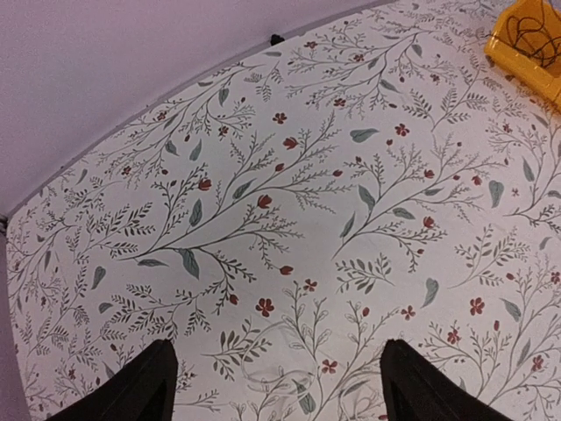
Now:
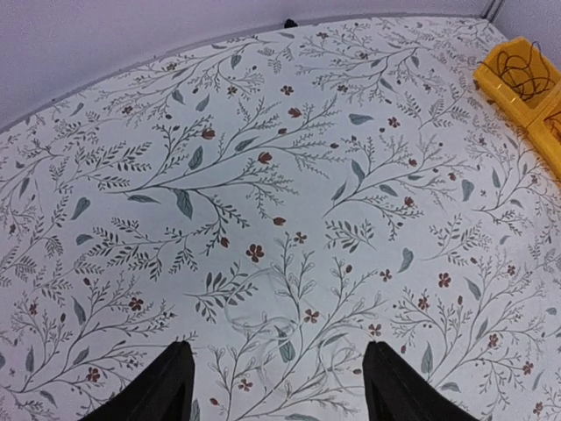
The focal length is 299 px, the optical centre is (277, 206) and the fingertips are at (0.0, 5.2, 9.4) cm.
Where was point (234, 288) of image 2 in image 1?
[248, 345]
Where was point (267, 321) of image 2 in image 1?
[284, 375]
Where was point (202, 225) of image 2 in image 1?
[210, 284]
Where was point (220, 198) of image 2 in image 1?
[224, 253]
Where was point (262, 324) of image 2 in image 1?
[279, 378]
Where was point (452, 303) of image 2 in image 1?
[487, 330]
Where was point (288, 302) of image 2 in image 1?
[304, 354]
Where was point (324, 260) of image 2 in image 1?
[338, 306]
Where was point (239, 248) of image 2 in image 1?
[249, 304]
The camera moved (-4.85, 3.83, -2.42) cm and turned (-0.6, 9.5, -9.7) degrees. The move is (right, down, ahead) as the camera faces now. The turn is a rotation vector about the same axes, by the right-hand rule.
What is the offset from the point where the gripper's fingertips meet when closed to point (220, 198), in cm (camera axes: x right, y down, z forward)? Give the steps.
Match in image 1: (224, 253)
Lens distortion: small
Corrected for the turn = (224, 253) rotated by (0.6, -9.5, 9.7) degrees = (164, 238)
Shift in x = 164 - 220 = -56 px
Pixels from centre = 164 - 277 = -113 px
Depth = (focal length * move right - pixels from centre * move ahead) / shift = (299 * (-4.85) - (-113) * (-2.42)) / (-56) = (-1450.15 - 273.46) / (-56) = -1723.61 / (-56) = 30.8 cm
Right of the camera = (x - centre x) * depth / focal length = (220 - 277) * 30.8 / 299 = -5.9 cm
Down from the camera = (y - centre y) * depth / focal length = (198 - 206) * 30.8 / 299 = -0.8 cm
From the fingertips = (right, down, depth) - fingertips = (-5.9, -0.8, 30.8) - (0.0, 5.2, 9.4) = (-5.9, -6.0, 21.4) cm
Between the fingers? no
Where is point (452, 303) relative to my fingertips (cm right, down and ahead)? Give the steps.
Match in image 1: (487, 330)
Lens distortion: too large to triangulate
Depth ≈ 26.2 cm
Right of the camera ≈ 18.1 cm
Down from the camera ≈ 10.0 cm
From the fingertips = (right, down, depth) - fingertips = (18.1, 10.0, 26.2) - (0.0, 5.2, 9.4) = (18.1, 4.8, 16.8) cm
Between the fingers? no
